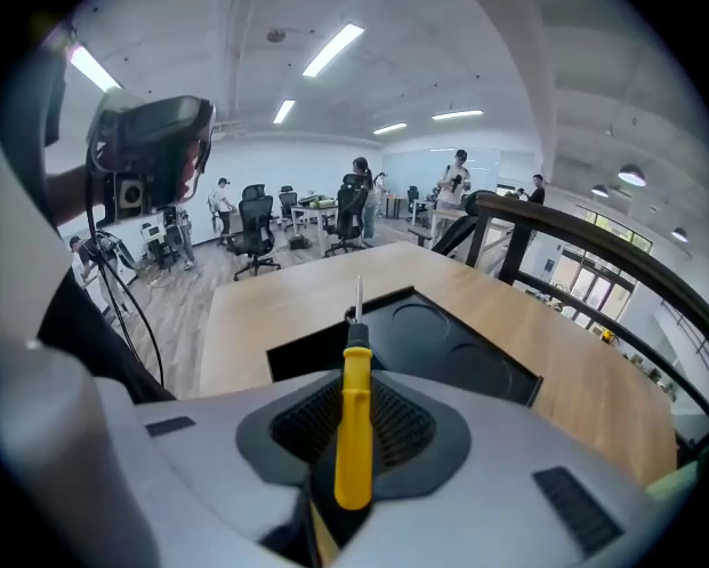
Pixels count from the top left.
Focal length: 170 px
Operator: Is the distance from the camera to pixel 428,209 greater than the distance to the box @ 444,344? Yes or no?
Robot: Yes
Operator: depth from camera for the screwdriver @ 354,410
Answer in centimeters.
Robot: Somewhere near 9.3 cm.
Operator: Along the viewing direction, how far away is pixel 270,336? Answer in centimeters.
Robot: Its depth is about 30.6 cm.
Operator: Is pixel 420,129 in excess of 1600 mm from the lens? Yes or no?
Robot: Yes
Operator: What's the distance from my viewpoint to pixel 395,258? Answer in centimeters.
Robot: Depth: 63.0 cm.
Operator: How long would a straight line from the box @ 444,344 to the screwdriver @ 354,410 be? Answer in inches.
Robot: Estimated: 6.3 in.
